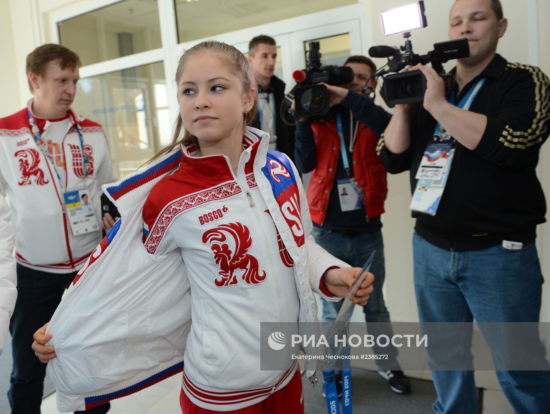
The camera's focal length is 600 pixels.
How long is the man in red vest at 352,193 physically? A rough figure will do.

1.6 m

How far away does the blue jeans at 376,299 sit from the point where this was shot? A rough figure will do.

2.9 m

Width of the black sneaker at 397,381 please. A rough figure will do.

0.1 m

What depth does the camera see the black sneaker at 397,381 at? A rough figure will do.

2.9 m

